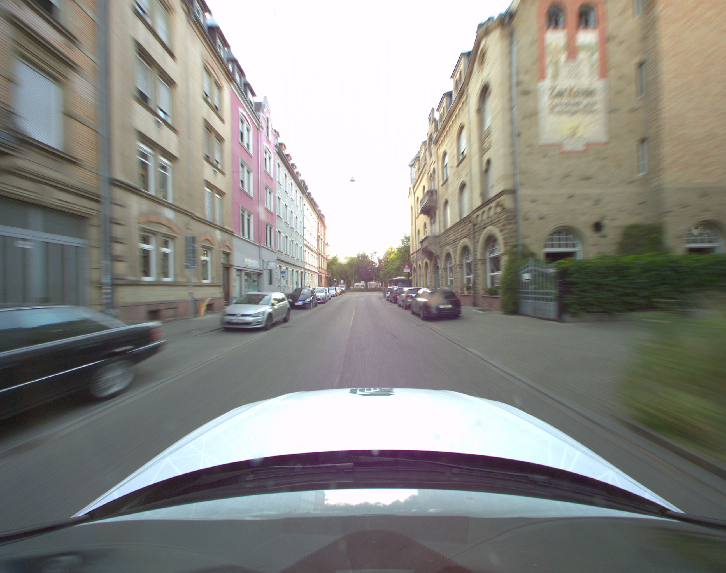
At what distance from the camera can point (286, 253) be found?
31.3 m

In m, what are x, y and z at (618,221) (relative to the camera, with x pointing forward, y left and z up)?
(12.13, -11.19, 2.80)

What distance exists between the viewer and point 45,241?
293 inches

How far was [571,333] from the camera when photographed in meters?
7.56

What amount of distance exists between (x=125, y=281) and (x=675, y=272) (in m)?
18.5

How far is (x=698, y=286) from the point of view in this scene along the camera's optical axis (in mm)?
8926

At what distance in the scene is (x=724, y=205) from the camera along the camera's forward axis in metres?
11.7

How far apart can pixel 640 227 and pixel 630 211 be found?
810 millimetres

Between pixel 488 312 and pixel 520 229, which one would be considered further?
pixel 488 312

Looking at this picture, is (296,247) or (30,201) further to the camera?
(296,247)

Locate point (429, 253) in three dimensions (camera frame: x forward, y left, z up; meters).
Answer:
(24.89, -5.62, 2.80)

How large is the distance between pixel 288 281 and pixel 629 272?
1140 inches

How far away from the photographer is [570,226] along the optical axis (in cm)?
1216

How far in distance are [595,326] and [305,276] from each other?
1486 inches

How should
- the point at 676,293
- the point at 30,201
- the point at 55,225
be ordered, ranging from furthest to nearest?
the point at 676,293 → the point at 55,225 → the point at 30,201

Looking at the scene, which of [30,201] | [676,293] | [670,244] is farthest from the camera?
[670,244]

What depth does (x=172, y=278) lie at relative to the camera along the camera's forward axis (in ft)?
39.9

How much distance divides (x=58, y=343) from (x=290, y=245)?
99.6ft

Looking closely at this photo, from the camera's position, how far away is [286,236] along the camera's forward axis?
31070 mm

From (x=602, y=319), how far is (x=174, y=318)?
54.1 ft

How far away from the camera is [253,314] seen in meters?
10.0

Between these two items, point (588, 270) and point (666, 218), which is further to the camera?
point (666, 218)

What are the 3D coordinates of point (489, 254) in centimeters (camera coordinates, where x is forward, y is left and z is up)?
(1460, -650, 162)
